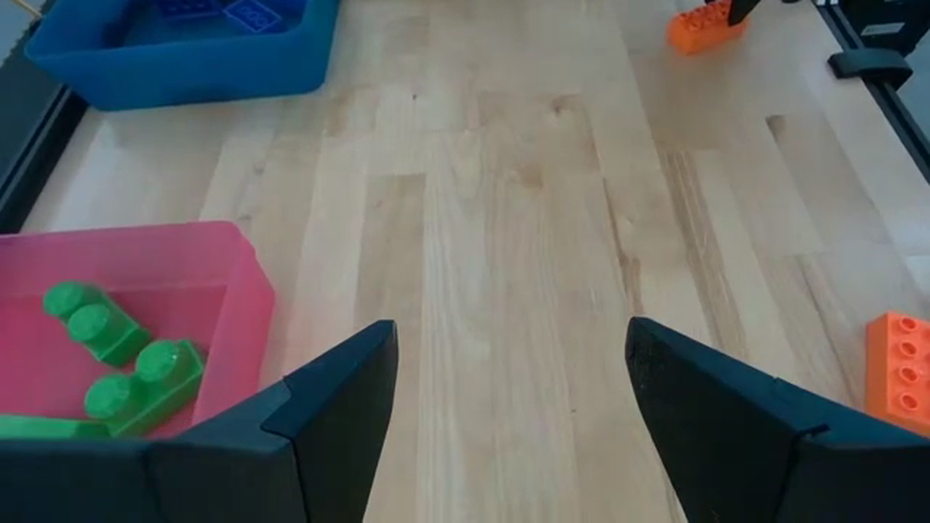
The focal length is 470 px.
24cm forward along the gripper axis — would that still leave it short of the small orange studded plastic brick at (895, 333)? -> no
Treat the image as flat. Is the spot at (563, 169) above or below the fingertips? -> above
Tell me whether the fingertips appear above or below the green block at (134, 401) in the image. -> above
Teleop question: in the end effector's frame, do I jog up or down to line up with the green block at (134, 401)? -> down
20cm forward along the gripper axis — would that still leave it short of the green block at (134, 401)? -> no
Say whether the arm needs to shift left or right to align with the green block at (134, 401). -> left
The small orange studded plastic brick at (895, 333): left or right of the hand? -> right
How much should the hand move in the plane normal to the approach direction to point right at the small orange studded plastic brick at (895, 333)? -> right: 23.8cm / down: 7.4cm
